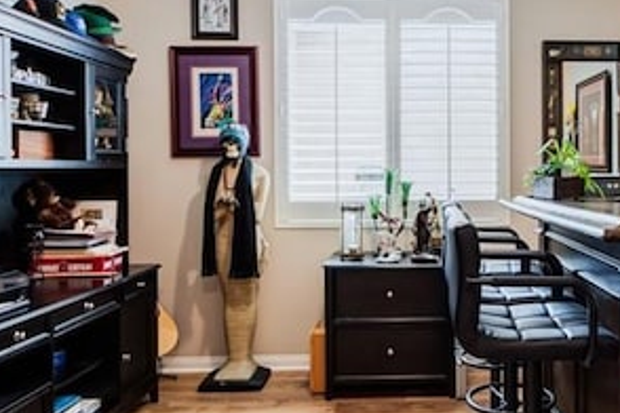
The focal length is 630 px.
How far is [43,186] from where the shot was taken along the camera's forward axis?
3.41m

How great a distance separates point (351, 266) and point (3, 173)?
1.71m

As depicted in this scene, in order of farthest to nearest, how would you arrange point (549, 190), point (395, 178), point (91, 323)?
point (395, 178) → point (91, 323) → point (549, 190)

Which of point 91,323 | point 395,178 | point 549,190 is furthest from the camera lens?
point 395,178

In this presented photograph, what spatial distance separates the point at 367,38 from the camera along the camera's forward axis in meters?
3.91

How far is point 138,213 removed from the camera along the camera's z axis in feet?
13.8

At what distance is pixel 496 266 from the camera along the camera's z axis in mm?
2834

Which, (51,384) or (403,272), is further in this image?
(403,272)

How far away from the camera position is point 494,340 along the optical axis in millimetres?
1646

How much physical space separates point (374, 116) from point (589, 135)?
1.40m

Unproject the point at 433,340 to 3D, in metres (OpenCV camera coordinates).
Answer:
(0.69, 0.74, 3.46)

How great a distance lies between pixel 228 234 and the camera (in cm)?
381

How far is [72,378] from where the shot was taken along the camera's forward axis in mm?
3108

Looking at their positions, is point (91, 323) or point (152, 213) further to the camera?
point (152, 213)

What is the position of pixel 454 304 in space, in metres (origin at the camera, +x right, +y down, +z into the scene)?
(0.40, 0.27, 1.70)

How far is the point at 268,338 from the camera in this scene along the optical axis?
4.12m

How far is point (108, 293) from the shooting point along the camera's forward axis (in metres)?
3.26

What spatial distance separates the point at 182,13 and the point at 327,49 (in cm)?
91

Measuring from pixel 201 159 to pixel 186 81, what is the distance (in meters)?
0.49

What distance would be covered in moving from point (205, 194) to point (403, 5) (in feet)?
5.53

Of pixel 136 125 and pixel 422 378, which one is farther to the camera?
pixel 136 125

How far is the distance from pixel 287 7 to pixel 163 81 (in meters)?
0.89

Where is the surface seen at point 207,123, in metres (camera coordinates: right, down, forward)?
(-0.59, -0.52, 4.07)
